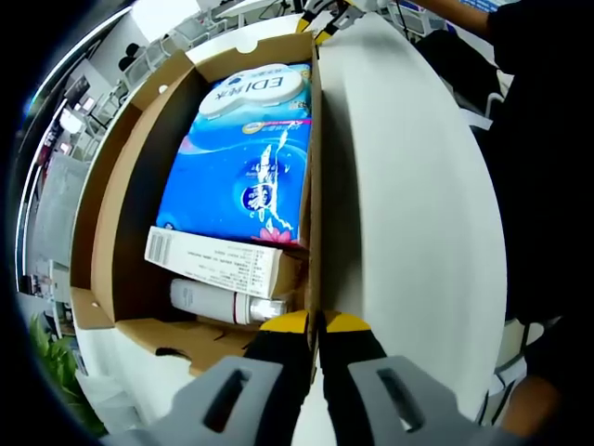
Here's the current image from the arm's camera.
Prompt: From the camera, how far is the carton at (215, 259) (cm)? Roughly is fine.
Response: 11

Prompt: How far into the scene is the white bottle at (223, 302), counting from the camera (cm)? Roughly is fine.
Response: 13

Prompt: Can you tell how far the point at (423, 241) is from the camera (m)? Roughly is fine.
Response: 0.15

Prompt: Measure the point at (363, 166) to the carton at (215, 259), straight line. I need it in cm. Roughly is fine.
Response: 15

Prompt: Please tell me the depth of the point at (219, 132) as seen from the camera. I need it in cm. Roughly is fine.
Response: 14

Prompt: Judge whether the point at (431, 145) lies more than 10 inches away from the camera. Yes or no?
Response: no

